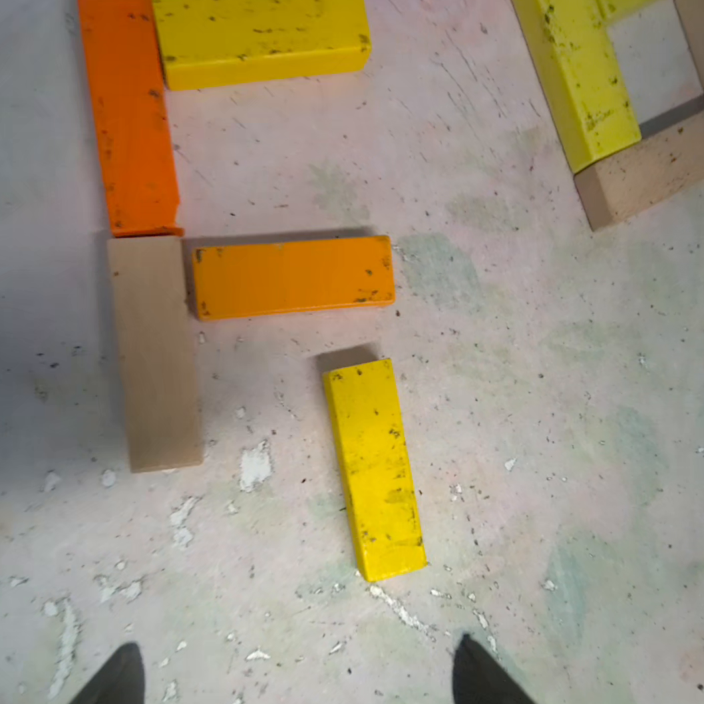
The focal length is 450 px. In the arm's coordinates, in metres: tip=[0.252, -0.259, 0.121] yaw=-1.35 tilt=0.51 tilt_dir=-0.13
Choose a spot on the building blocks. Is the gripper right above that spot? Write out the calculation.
Building blocks: at (292, 278)
Going straight down, the gripper lands at: (252, 515)
Gap right in the image ≈ 0.017 m
Gap up in the image ≈ 0.097 m
Image right, in the arm's axes = (cos(yaw), sin(yaw)) = (cos(-1.35), sin(-1.35)) = (0.219, -0.976)
Image up, in the arm's axes = (-sin(yaw), cos(yaw)) = (0.976, 0.219)
Move = gap right · image right + gap up · image up = 0.017 · (0.219, -0.976) + 0.097 · (0.976, 0.219) = (0.098, 0.005) m
New position = tip + move = (0.252, -0.259) + (0.098, 0.005) = (0.350, -0.254) m
Distance to move = √(0.098² + 0.005²) = 0.098 m
Lined up (within 0.02 m)? 0.098 ≥ 0.02, so no
